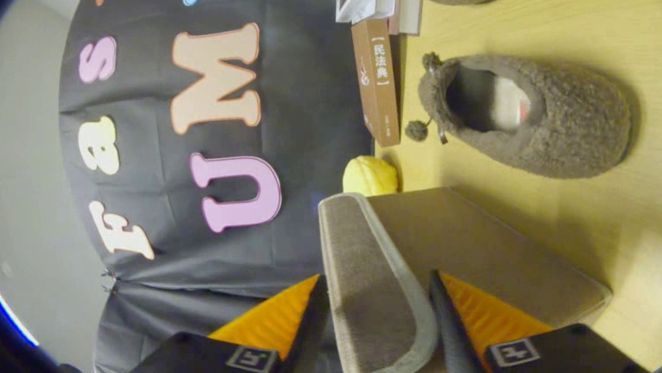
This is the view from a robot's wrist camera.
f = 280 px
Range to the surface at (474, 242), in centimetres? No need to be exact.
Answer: 20 cm
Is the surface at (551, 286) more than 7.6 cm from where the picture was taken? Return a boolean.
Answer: true
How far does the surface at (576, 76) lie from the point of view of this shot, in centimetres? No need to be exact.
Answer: 9 cm
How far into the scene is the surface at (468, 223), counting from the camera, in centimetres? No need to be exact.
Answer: 24 cm
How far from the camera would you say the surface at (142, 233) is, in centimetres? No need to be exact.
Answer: 92 cm
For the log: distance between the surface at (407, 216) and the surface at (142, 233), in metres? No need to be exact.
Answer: 1.07 m
